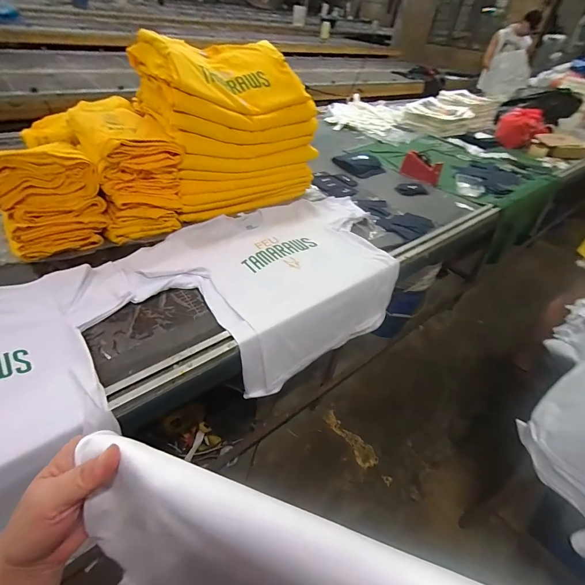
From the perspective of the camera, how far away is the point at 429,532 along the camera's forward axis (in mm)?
1271

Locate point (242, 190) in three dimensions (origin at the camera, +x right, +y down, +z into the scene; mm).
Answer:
(-183, -371, 1166)

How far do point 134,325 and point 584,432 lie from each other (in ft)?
3.61

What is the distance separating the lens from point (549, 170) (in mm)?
1881

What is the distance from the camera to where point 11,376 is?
0.64m

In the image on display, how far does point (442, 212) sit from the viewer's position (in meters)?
1.38

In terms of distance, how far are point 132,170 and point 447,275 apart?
2.00m

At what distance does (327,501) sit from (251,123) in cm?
139.4

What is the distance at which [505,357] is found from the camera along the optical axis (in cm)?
182.4

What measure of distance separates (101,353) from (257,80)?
0.97 metres

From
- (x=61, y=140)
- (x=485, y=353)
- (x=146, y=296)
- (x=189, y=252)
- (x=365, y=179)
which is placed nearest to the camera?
(x=146, y=296)

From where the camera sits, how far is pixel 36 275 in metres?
0.84

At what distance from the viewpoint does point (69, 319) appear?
729 millimetres

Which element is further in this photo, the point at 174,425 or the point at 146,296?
the point at 174,425

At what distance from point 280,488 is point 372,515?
1.162ft

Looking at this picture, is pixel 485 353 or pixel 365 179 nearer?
pixel 365 179

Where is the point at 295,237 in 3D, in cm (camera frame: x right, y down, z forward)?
(1.1, -18.9, 110.7)

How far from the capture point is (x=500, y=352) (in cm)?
183.8

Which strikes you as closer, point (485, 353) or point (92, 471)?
point (92, 471)

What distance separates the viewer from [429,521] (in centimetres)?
128.3

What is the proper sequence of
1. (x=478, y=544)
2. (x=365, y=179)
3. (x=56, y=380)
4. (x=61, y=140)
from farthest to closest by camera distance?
(x=365, y=179), (x=478, y=544), (x=61, y=140), (x=56, y=380)

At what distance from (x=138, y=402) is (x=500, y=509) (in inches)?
53.20

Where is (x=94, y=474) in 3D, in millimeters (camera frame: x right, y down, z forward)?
(-130, 119, 211)
